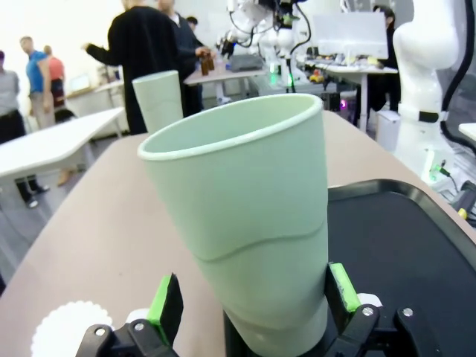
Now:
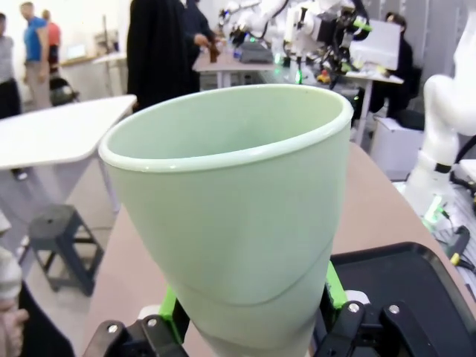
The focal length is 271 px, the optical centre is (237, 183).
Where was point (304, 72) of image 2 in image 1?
[295, 74]
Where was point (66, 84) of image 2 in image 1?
[73, 115]
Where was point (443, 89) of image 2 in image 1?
[407, 34]
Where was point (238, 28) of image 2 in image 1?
[226, 39]
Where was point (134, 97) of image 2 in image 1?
[123, 108]
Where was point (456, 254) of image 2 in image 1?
[462, 210]
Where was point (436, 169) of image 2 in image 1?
[421, 118]
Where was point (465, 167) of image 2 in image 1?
[465, 130]
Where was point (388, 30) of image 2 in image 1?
[372, 16]
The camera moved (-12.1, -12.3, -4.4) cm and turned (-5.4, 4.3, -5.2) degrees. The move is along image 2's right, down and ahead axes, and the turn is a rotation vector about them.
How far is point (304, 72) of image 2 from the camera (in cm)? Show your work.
Match in image 1: (295, 74)
Lens distortion: too large to triangulate
Depth by eye ≈ 191.9 cm
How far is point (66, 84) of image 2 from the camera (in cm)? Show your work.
Match in image 1: (73, 115)
Lens distortion: too large to triangulate
Depth by eye ≈ 277.1 cm
